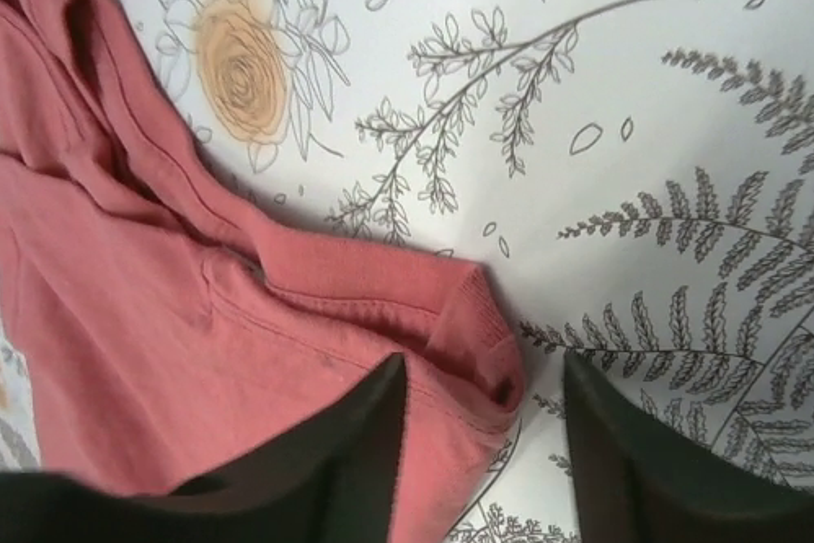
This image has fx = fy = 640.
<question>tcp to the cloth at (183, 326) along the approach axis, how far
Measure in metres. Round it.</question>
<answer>0.05 metres</answer>
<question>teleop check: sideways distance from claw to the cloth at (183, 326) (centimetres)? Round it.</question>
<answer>Left by 11 centimetres</answer>
